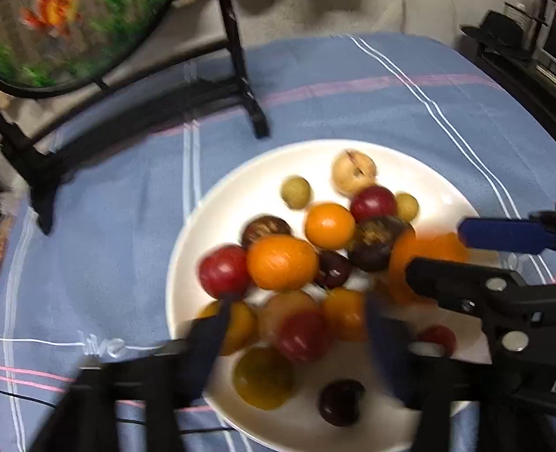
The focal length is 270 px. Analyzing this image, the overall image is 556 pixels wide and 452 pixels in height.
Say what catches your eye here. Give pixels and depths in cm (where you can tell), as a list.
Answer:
- red plum (303, 337): 15.0 cm
- blurred orange (425, 251)
- thin black cable (30, 399)
- white plate (252, 175): 23.5 cm

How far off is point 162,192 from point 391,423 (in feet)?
0.971

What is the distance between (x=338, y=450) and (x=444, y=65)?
0.524 meters

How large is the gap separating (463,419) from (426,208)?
183mm

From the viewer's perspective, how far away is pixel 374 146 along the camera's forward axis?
231 millimetres

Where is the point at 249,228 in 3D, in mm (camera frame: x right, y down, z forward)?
(-22, 2, 207)

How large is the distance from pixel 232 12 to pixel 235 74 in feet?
0.268

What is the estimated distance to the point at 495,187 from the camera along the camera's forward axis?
21.6 cm

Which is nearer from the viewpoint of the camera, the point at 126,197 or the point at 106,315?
the point at 106,315

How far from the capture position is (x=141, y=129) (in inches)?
12.37

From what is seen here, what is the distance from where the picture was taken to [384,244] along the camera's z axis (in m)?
0.159

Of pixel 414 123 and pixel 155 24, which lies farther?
pixel 414 123

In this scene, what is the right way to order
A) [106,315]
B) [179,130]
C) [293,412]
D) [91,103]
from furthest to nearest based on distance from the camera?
[179,130], [91,103], [106,315], [293,412]

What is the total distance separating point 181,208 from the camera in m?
0.263

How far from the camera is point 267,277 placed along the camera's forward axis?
0.534 feet

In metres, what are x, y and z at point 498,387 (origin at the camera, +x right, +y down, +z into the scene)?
(0.053, 0.040, 0.041)

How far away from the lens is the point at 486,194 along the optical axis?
21.4cm

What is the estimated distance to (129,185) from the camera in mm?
291
